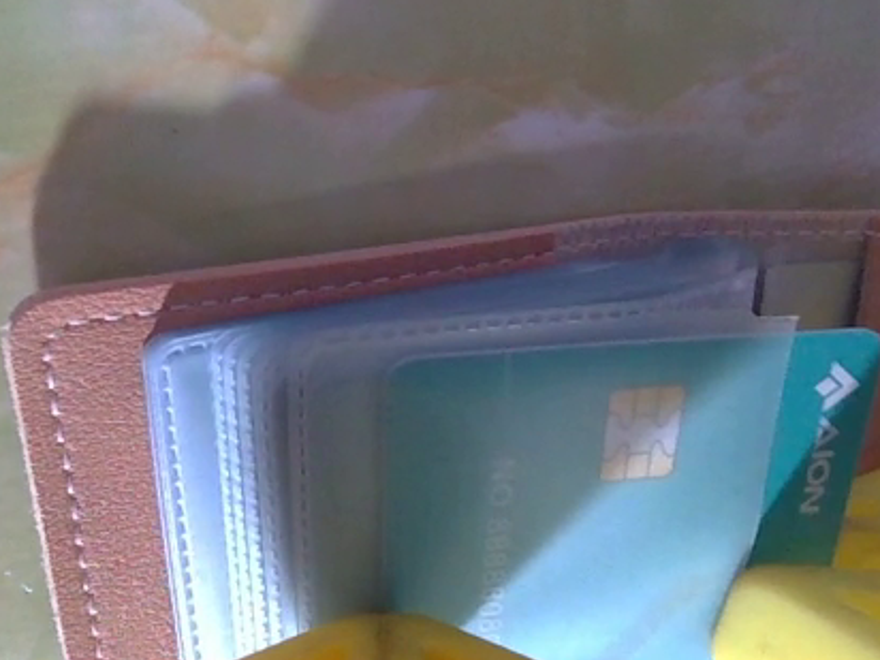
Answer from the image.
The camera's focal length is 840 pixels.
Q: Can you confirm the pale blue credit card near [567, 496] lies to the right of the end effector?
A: yep
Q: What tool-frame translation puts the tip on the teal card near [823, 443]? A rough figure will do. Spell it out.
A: right: two inches; up: one inch; forward: zero inches
